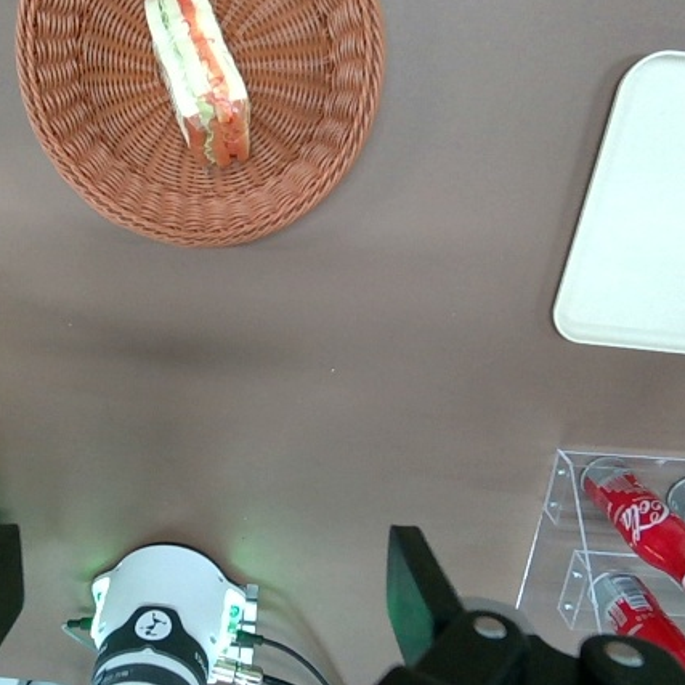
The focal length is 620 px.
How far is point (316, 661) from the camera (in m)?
0.81
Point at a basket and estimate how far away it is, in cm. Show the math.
Position in the image: (295, 7)
Edges: (23, 94), (379, 94)
Size in pixels = 379 − 23 = 356 px
Actual size ≈ 29.2 cm
Distance = focal length × actual size ÷ size in pixels = 620 × 29.2 ÷ 356 = 50.9 cm
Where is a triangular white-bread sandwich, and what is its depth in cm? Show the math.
Position in the image: (196, 63)
Edges: (166, 81), (233, 59)
Size in pixels = √((233 − 166)² + (81 − 59)²) = 71 px
Actual size ≈ 5.2 cm
Distance = focal length × actual size ÷ size in pixels = 620 × 5.2 ÷ 71 = 45.4 cm
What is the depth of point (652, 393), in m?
0.65
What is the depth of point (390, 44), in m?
0.54
